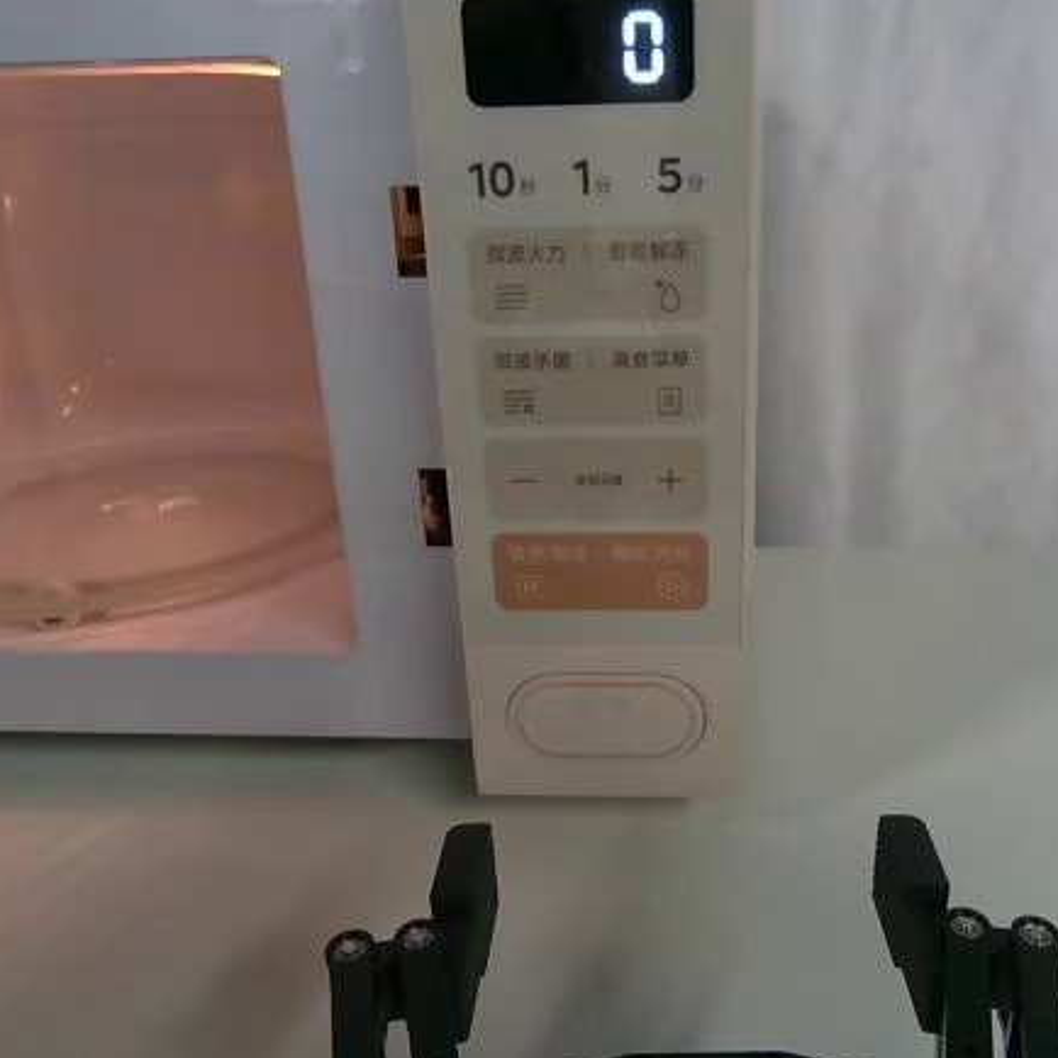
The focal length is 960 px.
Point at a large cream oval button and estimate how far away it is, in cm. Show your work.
Location: (578, 717)
Edge pixels: (508, 715), (703, 715)
Size in pixels = 703 - 508 = 195 px
Real size: about 5.7 cm
Distance = focal length * real size / size in pixels = 960 * 5.7 / 195 = 28.1 cm
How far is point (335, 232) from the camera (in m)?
0.24
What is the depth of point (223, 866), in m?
0.28
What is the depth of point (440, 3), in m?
0.21
